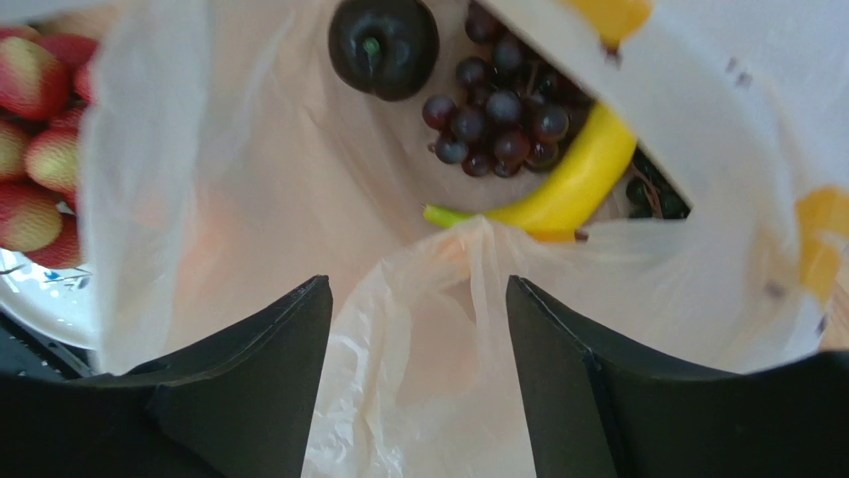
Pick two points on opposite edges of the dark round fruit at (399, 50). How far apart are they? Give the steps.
Real span ≈ 6.1 cm
Endpoints: (329, 50), (438, 50)
Apparent span = 438 - 329 = 109 px
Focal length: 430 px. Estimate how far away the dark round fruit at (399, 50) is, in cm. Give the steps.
Distance = focal length * real span / apparent span = 430 * 6.1 / 109 = 24.1 cm
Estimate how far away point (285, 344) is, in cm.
10.2
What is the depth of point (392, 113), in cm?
28.6
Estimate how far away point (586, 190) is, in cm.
25.2
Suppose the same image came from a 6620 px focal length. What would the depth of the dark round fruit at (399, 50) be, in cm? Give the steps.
Distance = focal length * real span / apparent span = 6620 * 6.1 / 109 = 370.5 cm
